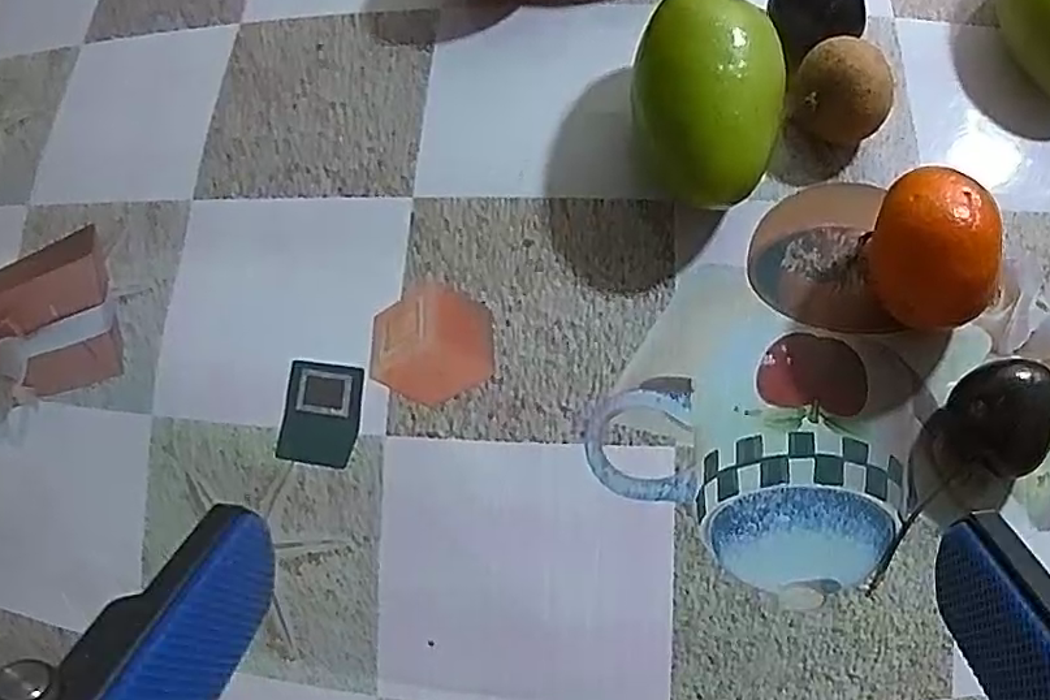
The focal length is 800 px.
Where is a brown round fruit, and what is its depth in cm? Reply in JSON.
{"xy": [841, 98], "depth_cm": 18.4}
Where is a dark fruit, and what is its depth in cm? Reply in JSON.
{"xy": [999, 420], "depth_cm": 15.9}
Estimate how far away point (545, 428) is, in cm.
17.9
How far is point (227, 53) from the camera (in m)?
0.221
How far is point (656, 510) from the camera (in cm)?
17.2
